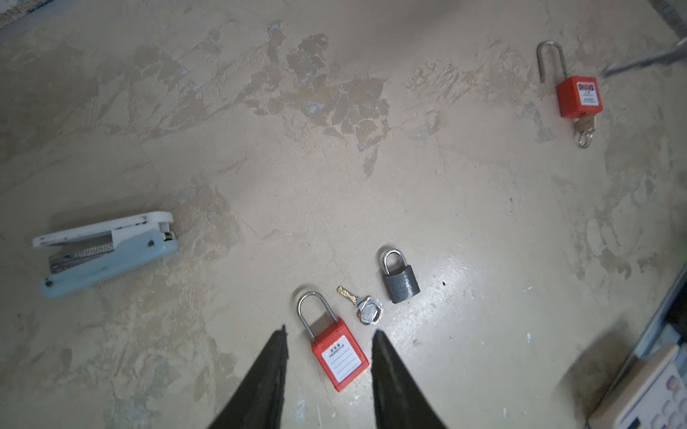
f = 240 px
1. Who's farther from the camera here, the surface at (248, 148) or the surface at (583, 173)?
the surface at (583, 173)
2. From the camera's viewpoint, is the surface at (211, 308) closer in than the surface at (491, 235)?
yep
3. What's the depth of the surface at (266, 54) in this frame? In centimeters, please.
approx. 28.0 centimeters
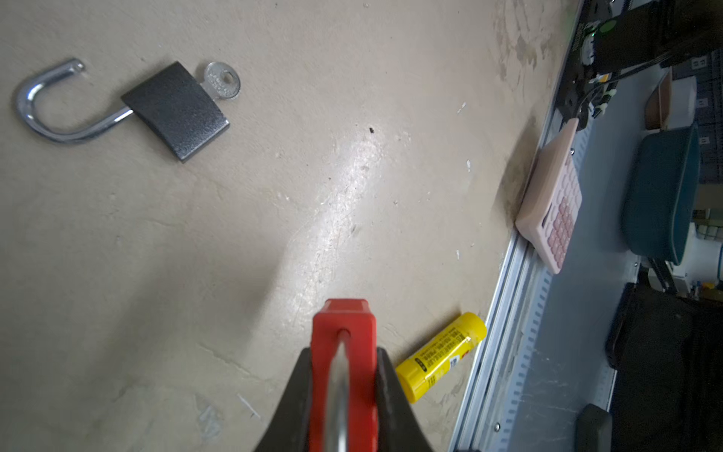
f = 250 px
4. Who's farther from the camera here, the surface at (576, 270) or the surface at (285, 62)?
the surface at (576, 270)
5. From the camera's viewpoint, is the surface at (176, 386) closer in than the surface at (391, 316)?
yep
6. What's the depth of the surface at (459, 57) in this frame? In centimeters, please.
approx. 22.4 centimeters
